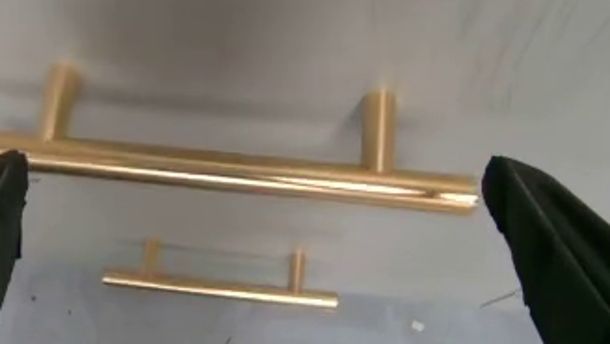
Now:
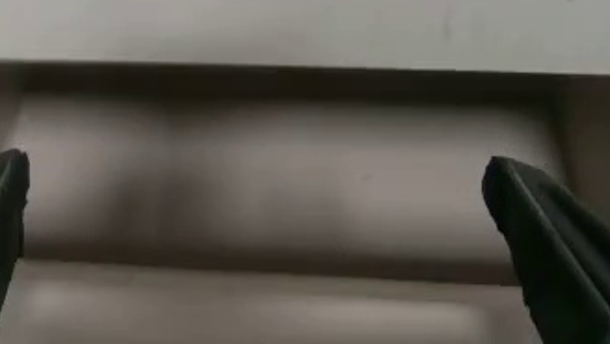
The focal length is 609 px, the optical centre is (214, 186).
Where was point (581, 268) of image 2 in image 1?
on the gripper
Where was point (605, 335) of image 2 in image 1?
on the gripper
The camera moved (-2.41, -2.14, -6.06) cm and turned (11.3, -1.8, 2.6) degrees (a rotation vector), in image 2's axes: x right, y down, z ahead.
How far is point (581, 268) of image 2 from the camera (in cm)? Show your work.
In image 1: it moves with the camera, so can't triangulate
Depth by eye ≈ 9.5 cm
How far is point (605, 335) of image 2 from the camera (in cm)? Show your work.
In image 1: it moves with the camera, so can't triangulate
Depth by eye ≈ 8.7 cm
